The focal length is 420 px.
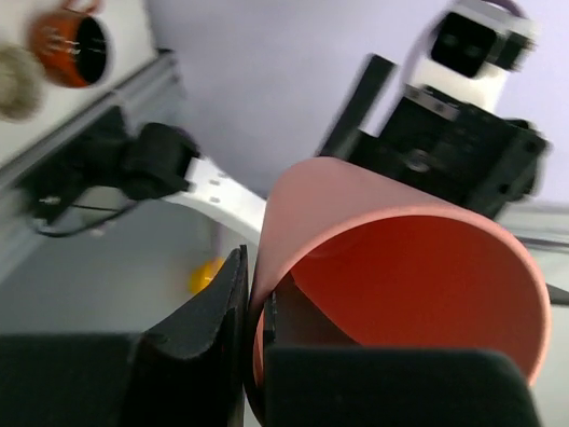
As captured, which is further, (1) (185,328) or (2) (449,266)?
(2) (449,266)

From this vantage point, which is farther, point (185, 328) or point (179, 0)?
point (179, 0)

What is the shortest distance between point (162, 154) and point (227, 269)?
15.19 inches

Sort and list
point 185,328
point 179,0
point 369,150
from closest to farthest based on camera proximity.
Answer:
1. point 185,328
2. point 369,150
3. point 179,0

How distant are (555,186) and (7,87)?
0.842 m

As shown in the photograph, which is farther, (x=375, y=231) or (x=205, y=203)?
(x=205, y=203)

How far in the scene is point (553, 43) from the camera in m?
0.605

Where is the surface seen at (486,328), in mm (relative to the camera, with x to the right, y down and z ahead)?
(67, 38, 140)

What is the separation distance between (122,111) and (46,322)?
304mm

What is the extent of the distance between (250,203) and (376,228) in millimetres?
361

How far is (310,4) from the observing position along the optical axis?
0.632 meters

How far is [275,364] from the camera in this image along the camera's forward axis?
3.3 centimetres

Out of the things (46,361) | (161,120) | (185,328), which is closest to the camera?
(46,361)

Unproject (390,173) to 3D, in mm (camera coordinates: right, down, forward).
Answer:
(78, -30, 310)

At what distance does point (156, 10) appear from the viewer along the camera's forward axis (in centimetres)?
68.4

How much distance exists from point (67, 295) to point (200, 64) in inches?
17.19

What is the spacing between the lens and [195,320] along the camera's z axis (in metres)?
0.085

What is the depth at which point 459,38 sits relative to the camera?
0.281m

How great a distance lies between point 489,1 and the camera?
28.6 cm

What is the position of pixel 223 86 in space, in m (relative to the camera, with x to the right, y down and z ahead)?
(-0.109, -0.228, 0.753)

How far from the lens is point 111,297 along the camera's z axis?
643 mm

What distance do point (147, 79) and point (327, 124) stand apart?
1.035 feet

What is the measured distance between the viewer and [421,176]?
1.020 ft
